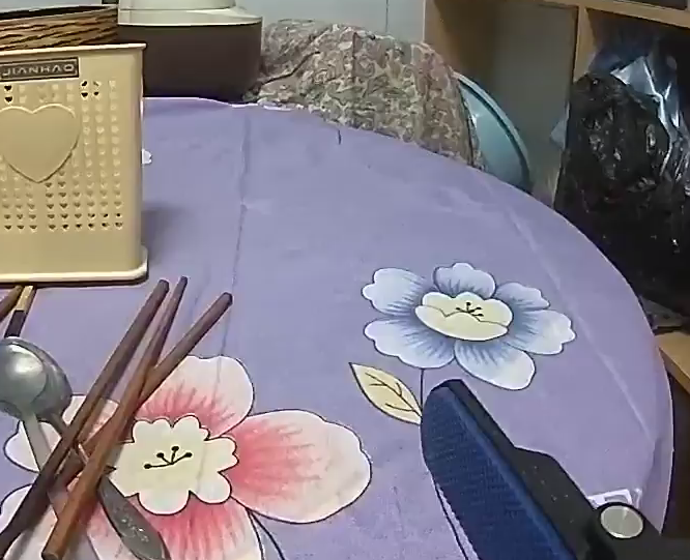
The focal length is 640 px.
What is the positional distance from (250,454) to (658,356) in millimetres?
271

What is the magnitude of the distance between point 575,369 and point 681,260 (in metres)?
0.478

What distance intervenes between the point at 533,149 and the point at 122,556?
133.7cm

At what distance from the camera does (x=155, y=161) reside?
634 mm

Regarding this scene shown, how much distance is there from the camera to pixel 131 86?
1.180 feet

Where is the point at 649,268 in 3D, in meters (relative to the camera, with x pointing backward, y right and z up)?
(-0.773, 0.406, 0.004)

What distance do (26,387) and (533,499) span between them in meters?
0.269

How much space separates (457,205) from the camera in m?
0.578

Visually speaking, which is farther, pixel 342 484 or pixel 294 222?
pixel 294 222

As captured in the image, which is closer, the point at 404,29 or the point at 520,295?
the point at 520,295

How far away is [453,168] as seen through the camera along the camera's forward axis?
0.674 metres

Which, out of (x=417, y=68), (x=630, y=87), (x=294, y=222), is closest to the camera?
(x=294, y=222)

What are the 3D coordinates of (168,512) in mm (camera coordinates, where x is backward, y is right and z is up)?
(-247, -68, -99)

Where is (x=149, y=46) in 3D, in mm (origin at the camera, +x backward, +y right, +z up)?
(-893, -288, 358)

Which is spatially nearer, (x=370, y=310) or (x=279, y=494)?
(x=279, y=494)

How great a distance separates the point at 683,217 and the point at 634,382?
1.505 feet

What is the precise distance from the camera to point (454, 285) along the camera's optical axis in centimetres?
44.8

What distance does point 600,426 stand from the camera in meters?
0.319

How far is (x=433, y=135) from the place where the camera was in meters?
1.080

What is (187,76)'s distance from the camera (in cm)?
92.7

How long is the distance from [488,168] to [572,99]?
12.45 inches

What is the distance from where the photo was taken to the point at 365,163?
666 mm

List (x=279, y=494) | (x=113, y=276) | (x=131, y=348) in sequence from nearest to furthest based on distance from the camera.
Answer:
(x=279, y=494) → (x=131, y=348) → (x=113, y=276)
